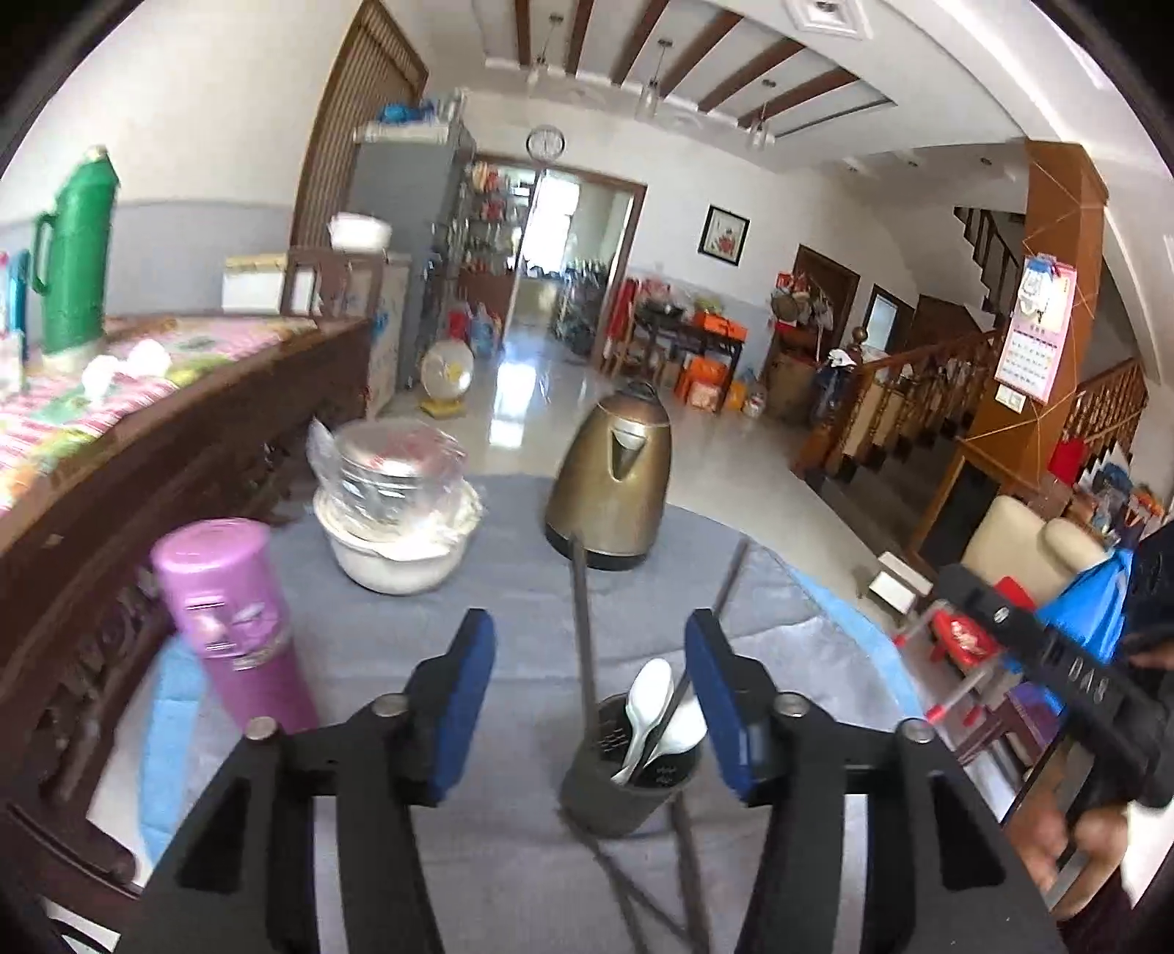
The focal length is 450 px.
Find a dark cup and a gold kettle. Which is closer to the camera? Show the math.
Dark cup: at (601, 806), depth: about 26.2 cm
Gold kettle: at (609, 488), depth: about 54.5 cm
Comparison: 26.2 < 54.5
Closer: dark cup
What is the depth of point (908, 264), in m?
4.004
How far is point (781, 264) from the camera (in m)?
4.140
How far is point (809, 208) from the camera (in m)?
3.756
